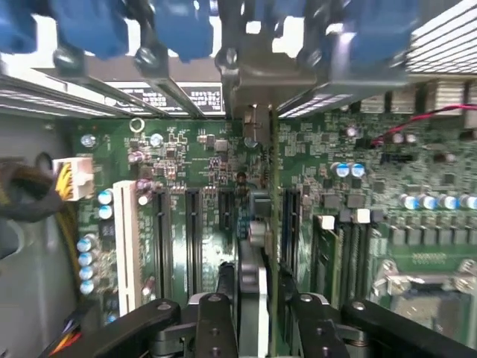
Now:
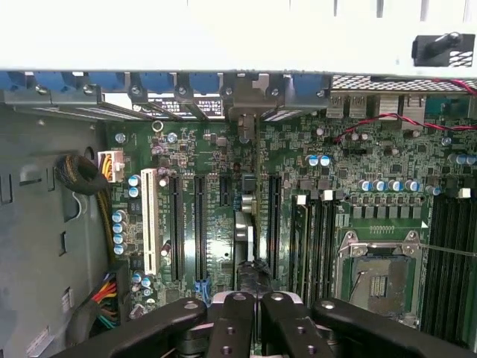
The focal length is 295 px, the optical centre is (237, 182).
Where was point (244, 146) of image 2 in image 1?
[250, 151]
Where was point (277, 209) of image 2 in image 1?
[295, 234]
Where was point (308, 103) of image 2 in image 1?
[370, 78]
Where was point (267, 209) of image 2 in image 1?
[281, 234]
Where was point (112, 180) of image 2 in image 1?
[74, 197]
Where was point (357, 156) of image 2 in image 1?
[398, 164]
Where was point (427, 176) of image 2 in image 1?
out of view
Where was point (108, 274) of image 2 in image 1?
[70, 323]
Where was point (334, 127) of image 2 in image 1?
[368, 125]
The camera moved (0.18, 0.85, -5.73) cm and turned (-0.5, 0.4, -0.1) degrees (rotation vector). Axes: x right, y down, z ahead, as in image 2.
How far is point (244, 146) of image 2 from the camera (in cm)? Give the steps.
In image 1: (250, 151)
Lens distortion: small
Without the rotation = (250, 151) rotated by (0.5, -0.4, 0.1) degrees = (248, 148)
Shift in x = 248 − 244 = 4 px, too small to triangulate
Estimated depth ≈ 24.1 cm
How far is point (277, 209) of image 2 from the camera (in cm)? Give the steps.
In image 1: (295, 234)
Lens distortion: small
Without the rotation = (295, 234) rotated by (0.5, -0.4, 0.1) degrees = (293, 231)
Shift in y = 231 − 209 = 22 px
Pixels from centre = 231 − 182 = 49 px
Depth = (focal length × move down − pixels from centre × move ahead) / shift = (295 × 0.85 − 49 × (-5.73)) / 22 = (250.75 − (-280.77)) / 22 = 531.52 / 22 = 24.2 cm
